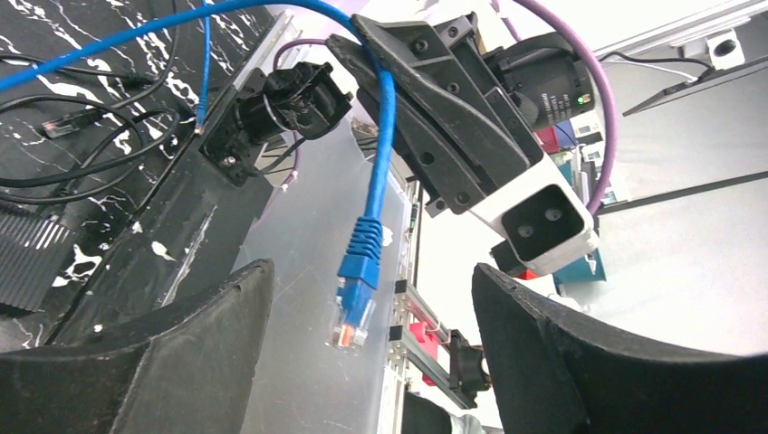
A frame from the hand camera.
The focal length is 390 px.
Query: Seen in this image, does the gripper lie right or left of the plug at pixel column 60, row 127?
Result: right
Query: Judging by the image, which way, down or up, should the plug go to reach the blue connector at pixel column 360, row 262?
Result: down
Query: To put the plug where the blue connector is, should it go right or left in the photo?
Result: right
